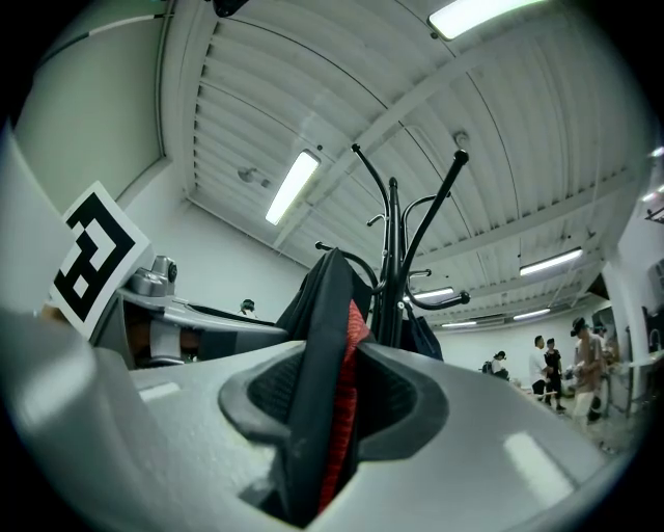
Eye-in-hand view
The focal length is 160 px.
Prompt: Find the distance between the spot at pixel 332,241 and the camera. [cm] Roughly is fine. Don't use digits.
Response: Two hundred seventy-three centimetres

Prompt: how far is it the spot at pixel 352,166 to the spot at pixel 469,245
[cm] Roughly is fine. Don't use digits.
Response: One hundred ninety-three centimetres

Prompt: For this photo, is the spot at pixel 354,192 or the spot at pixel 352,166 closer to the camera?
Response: The spot at pixel 352,166

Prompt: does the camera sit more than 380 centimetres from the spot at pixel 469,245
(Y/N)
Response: N

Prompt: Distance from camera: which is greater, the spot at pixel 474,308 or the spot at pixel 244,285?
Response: The spot at pixel 474,308

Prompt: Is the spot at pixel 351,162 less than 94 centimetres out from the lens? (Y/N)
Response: N

